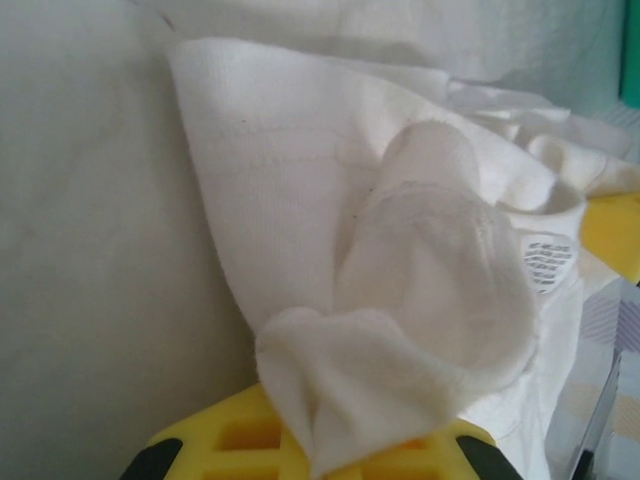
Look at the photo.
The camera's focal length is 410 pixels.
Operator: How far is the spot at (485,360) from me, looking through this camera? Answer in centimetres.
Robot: 6.5 cm
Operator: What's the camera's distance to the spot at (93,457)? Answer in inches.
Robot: 2.8 in
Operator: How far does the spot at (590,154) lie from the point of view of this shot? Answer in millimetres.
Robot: 168 mm
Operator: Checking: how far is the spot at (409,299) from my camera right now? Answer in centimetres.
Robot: 7.3 cm
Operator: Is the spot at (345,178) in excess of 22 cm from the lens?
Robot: no
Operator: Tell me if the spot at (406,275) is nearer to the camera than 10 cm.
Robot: yes
